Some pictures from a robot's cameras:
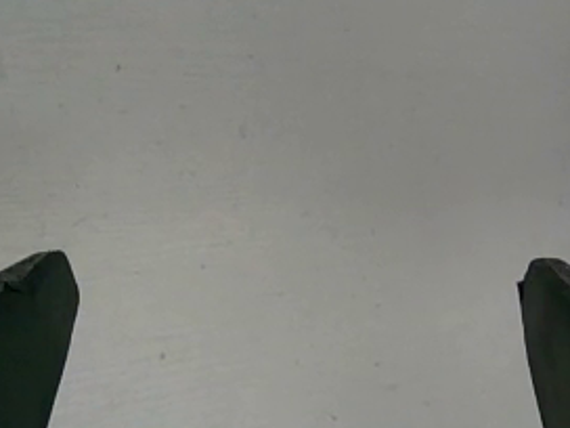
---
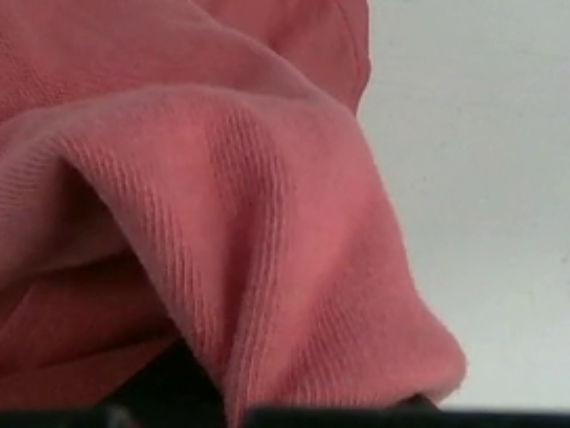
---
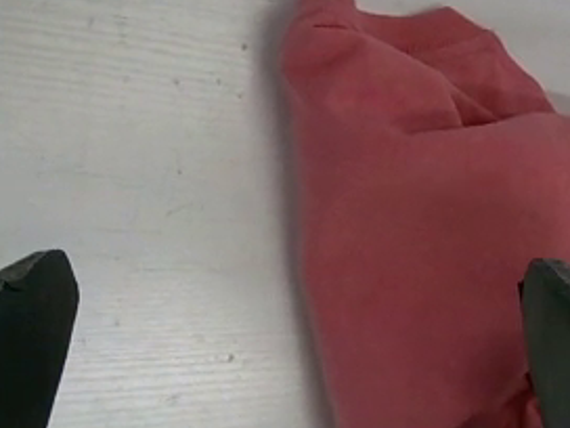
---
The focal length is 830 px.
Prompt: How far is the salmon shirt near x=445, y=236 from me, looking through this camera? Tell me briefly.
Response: Maybe 0.362 m.

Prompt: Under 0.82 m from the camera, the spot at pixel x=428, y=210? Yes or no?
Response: Yes

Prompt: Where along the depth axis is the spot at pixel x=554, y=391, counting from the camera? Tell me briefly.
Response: 0.129 m from the camera.

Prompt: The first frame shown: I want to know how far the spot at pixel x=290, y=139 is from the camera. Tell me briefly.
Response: Roughly 0.433 m from the viewpoint.

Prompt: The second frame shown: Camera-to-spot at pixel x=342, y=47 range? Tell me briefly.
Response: It's 0.354 m away.

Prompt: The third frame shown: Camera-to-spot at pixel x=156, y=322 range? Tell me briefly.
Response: That's 0.358 m.

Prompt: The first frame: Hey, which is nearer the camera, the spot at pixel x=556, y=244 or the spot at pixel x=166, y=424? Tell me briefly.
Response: The spot at pixel x=166, y=424 is closest.

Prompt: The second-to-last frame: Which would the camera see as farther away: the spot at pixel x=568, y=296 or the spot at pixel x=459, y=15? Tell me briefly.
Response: It's the spot at pixel x=568, y=296.

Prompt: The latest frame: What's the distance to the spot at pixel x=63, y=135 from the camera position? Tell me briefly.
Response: 0.333 m from the camera.

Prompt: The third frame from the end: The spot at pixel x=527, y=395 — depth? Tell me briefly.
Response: About 0.473 m from the camera.

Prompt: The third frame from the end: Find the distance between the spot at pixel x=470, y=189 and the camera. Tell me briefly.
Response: Around 0.480 m.

